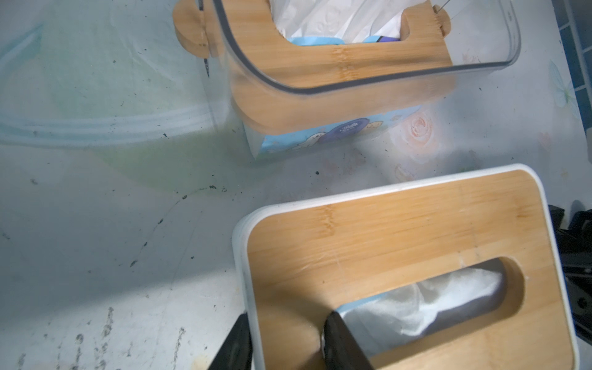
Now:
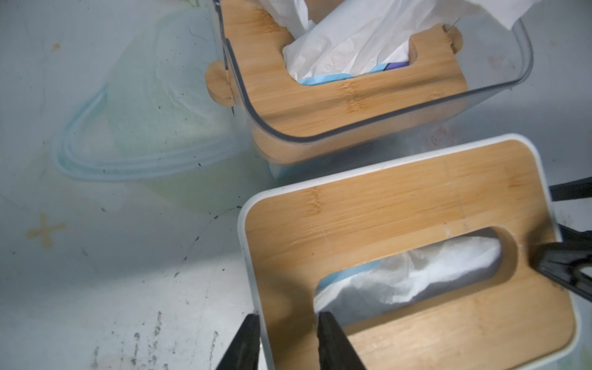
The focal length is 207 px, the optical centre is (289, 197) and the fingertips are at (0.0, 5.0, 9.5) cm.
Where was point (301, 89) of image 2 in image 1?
[291, 48]
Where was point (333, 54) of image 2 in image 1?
[328, 9]
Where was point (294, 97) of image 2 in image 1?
[283, 56]
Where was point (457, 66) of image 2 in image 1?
[446, 49]
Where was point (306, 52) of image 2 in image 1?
[298, 1]
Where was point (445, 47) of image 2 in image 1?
[435, 28]
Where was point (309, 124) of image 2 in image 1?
[303, 80]
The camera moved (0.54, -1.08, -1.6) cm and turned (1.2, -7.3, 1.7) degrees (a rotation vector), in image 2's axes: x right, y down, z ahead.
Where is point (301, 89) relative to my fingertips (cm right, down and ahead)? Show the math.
In image 1: (291, 48)
Lens distortion: small
Corrected for the turn = (291, 48) rotated by (-1.2, 7.3, -1.7) degrees = (313, 53)
Parallax in y = 53 - 89 = -36 px
Pixels from centre = 53 - 197 = -144 px
Depth = (focal length * move down - pixels from centre * move ahead) / parallax = (207 * (-1.08) - (-144) * (-1.6)) / (-36) = (-223.56 - 230.4) / (-36) = -453.96 / (-36) = 12.6 cm
Right of the camera ≈ 0.7 cm
Down from the camera ≈ -6.2 cm
Offset = (right, down, depth) - fingertips = (0.7, -6.2, 12.6) - (0.0, 5.0, 9.5) = (0.7, -11.2, 3.1) cm
Is that point where the fingertips would close? no
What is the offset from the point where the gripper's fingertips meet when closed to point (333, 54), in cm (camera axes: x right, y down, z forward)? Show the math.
In image 1: (328, 9)
Lens distortion: small
Corrected for the turn = (328, 9) rotated by (-1.2, 7.3, -1.7) degrees = (349, 10)
Parallax in y = 10 - 54 = -44 px
Pixels from centre = 10 - 197 = -187 px
Depth = (focal length * move down - pixels from centre * move ahead) / parallax = (207 * (-1.08) - (-187) * (-1.6)) / (-44) = (-223.56 - 299.2) / (-44) = -522.76 / (-44) = 11.9 cm
Right of the camera ≈ 2.5 cm
Down from the camera ≈ -7.7 cm
Offset = (right, down, depth) - fingertips = (2.5, -7.7, 11.9) - (0.0, 5.0, 9.5) = (2.5, -12.7, 2.4) cm
Is that point where the fingertips would close? no
